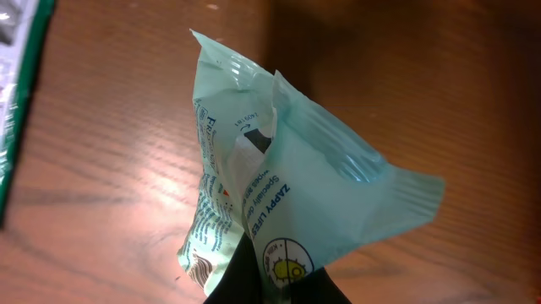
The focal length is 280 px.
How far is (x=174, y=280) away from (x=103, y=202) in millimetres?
76

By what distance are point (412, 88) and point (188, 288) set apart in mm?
210

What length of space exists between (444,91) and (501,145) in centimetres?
6.1

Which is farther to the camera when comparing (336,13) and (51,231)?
(51,231)

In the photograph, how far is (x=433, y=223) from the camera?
0.201 metres

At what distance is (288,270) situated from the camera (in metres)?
0.069

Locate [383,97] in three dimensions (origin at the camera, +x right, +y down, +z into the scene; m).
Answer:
(0.074, -0.034, 0.175)

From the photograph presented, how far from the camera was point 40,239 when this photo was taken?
0.604 ft

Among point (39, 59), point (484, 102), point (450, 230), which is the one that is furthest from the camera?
point (450, 230)

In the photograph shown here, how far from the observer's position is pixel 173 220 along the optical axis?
18.7cm

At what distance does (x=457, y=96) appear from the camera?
0.178 m

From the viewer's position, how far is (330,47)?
0.165 metres

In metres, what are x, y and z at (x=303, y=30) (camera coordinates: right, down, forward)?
(0.021, -0.071, 0.162)

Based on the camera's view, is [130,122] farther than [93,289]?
No

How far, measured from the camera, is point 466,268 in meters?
0.214

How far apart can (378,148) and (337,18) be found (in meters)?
0.086

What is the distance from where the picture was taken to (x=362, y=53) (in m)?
0.167

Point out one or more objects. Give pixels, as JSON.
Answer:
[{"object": "pale teal wipes packet", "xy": [296, 170]}]
